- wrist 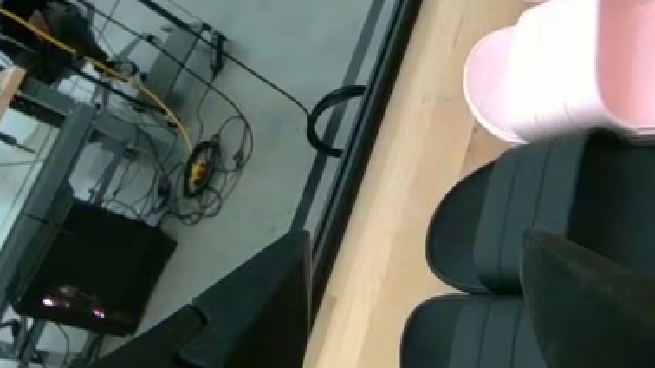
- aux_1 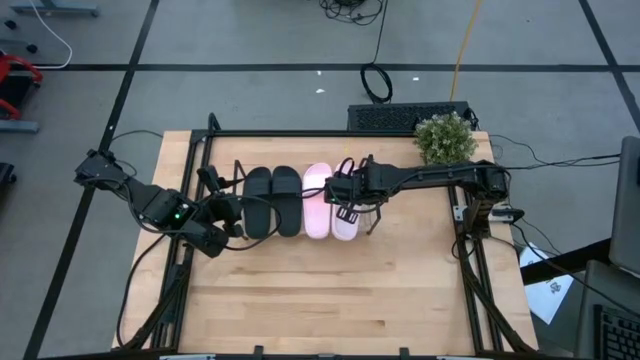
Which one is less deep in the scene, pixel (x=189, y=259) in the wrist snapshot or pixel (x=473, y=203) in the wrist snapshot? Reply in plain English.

Pixel (x=473, y=203) in the wrist snapshot, by the look of it.

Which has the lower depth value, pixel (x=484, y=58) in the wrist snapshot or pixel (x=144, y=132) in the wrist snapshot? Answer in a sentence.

That's pixel (x=484, y=58) in the wrist snapshot.

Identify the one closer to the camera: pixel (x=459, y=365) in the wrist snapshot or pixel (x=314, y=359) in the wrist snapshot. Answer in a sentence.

Pixel (x=459, y=365) in the wrist snapshot is nearer.

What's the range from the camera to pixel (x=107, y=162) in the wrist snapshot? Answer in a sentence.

That's 111.4 inches.

